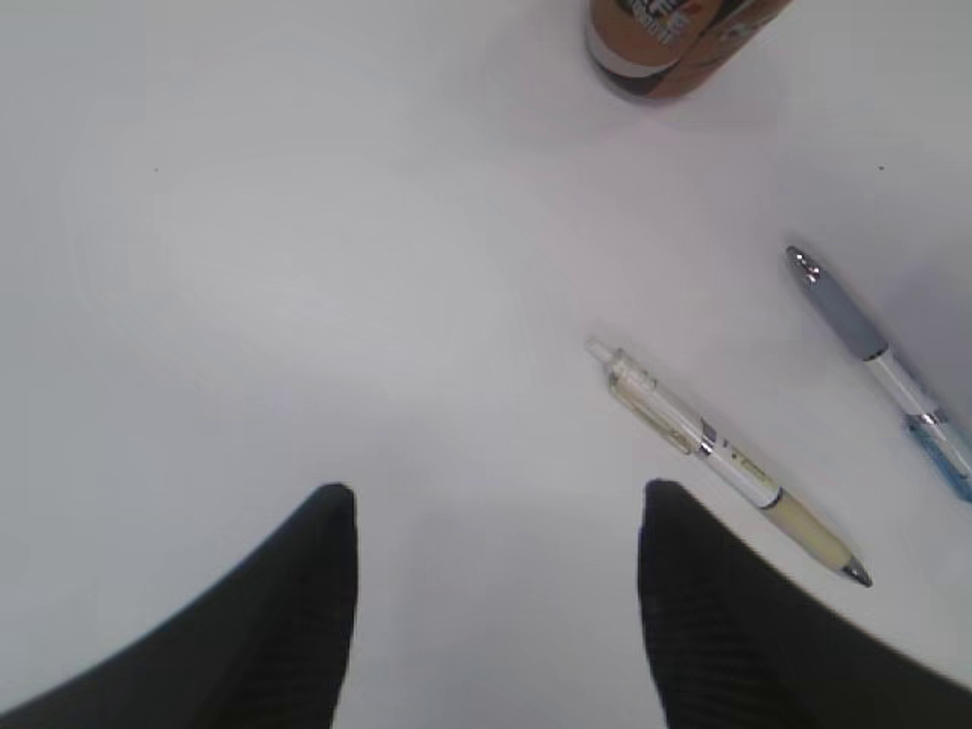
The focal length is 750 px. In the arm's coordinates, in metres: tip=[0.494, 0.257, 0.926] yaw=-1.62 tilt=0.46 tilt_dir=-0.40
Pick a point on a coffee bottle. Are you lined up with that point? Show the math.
Coffee bottle: at (676, 37)
Where the gripper would land: (422, 451)
Offset right in the image ≈ 0.078 m
Offset up in the image ≈ 0.140 m
Image right, in the arm's axes = (cos(yaw), sin(yaw)) = (cos(-1.62), sin(-1.62)) = (-0.049, -0.999)
Image up, in the arm's axes = (-sin(yaw), cos(yaw)) = (0.999, -0.049)
Move = offset right · image right + offset up · image up = 0.078 · (-0.049, -0.999) + 0.140 · (0.999, -0.049) = (0.136, -0.085) m
Target = tip + move = (0.494, 0.257) + (0.136, -0.085) = (0.630, 0.172) m
Length of the move = √(0.136² + (-0.085)²) = 0.160 m
Lined up (within 0.02 m)? 0.160 ≥ 0.02, so no
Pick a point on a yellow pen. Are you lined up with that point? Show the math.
Yellow pen: at (729, 473)
Where the gripper would land: (422, 451)
Offset right in the image ≈ 0.119 m
Offset up in the image ≈ -0.008 m
Image right, in the arm's axes = (cos(yaw), sin(yaw)) = (cos(-1.62), sin(-1.62)) = (-0.049, -0.999)
Image up, in the arm's axes = (-sin(yaw), cos(yaw)) = (0.999, -0.049)
Move = offset right · image right + offset up · image up = 0.119 · (-0.049, -0.999) + (-0.008) · (0.999, -0.049) = (-0.014, -0.118) m
Target = tip + move = (0.494, 0.257) + (-0.014, -0.118) = (0.480, 0.139) m
Length of the move = √((-0.014)² + (-0.118)²) = 0.119 m
Lined up (within 0.02 m)? 0.119 ≥ 0.02, so no
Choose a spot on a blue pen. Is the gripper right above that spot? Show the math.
Blue pen: at (889, 366)
Where the gripper would land: (422, 451)
Offset right in the image ≈ 0.188 m
Offset up in the image ≈ 0.034 m
Image right, in the arm's axes = (cos(yaw), sin(yaw)) = (cos(-1.62), sin(-1.62)) = (-0.049, -0.999)
Image up, in the arm's axes = (-sin(yaw), cos(yaw)) = (0.999, -0.049)
Move = offset right · image right + offset up · image up = 0.188 · (-0.049, -0.999) + 0.034 · (0.999, -0.049) = (0.025, -0.189) m
Target = tip + move = (0.494, 0.257) + (0.025, -0.189) = (0.519, 0.068) m
Length of the move = √(0.025² + (-0.189)²) = 0.191 m
Lined up (within 0.02 m)? 0.191 ≥ 0.02, so no
